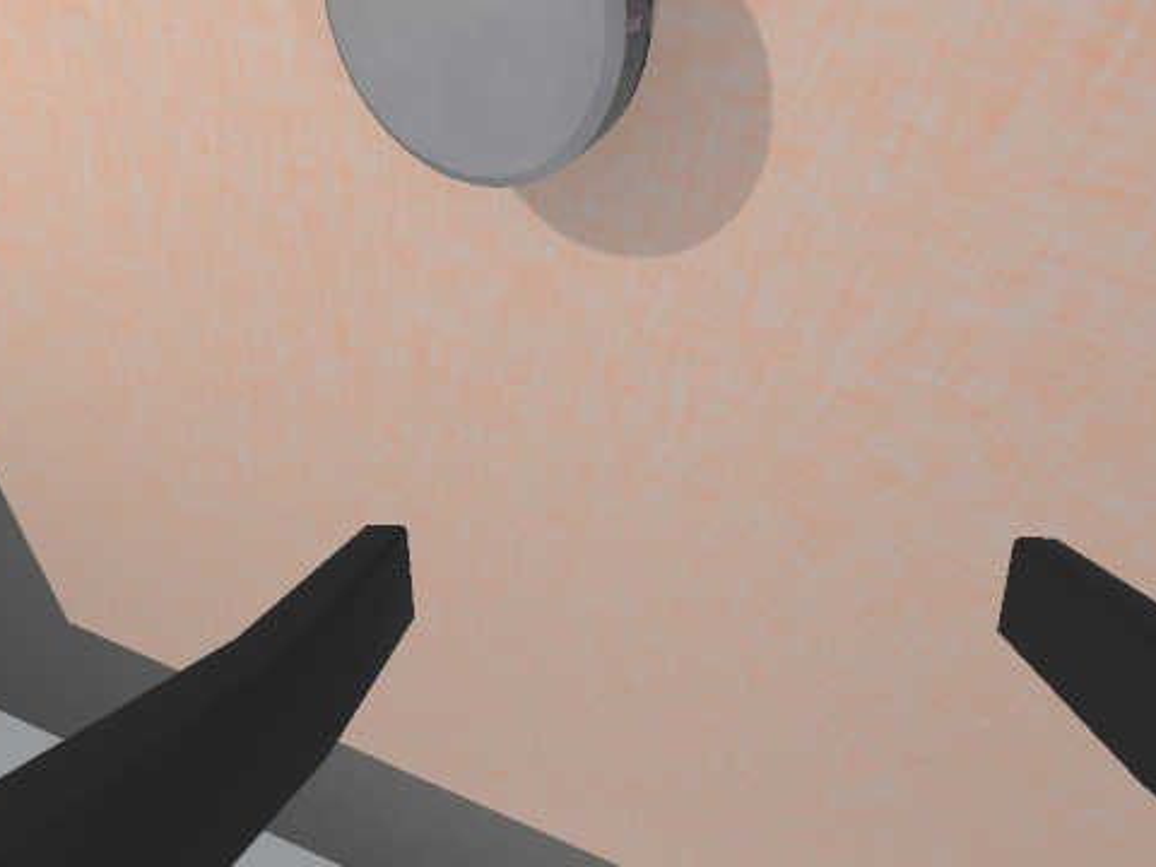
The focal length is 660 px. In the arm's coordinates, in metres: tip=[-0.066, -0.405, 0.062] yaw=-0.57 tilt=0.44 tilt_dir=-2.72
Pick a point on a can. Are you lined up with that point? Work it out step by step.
Can: at (494, 78)
Spot straight below the gripper: (790, 232)
Gap right in the image ~ -0.080 m
Gap up in the image ~ 0.046 m
Image right, in the arm's axes = (cos(yaw), sin(yaw)) = (cos(-0.57), sin(-0.57)) = (0.842, -0.540)
Image up, in the arm's axes = (-sin(yaw), cos(yaw)) = (0.540, 0.842)
Move = gap right * image right + gap up * image up = -0.080 * (0.842, -0.540) + 0.046 * (0.540, 0.842) = (-0.043, 0.082) m
Goal = tip + move = (-0.066, -0.405) + (-0.043, 0.082) = (-0.109, -0.323) m
Distance to move = sqrt((-0.043)**2 + 0.082**2) = 0.093 m
Lined up (within 0.02 m)? 0.093 >= 0.02, so no
